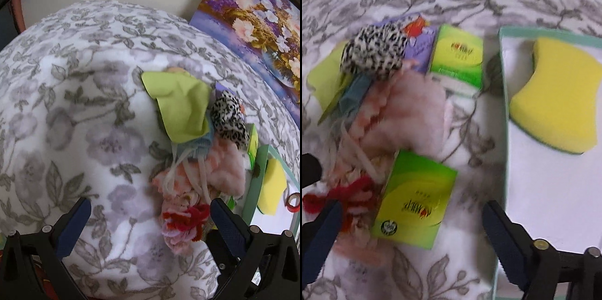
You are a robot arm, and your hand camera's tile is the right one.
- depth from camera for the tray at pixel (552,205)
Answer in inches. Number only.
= 5.9
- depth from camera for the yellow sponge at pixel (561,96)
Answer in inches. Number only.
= 5.6
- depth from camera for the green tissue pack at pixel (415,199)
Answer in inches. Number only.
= 5.3
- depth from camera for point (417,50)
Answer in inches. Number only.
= 7.6
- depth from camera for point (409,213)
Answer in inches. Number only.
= 5.2
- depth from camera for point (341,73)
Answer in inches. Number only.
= 6.7
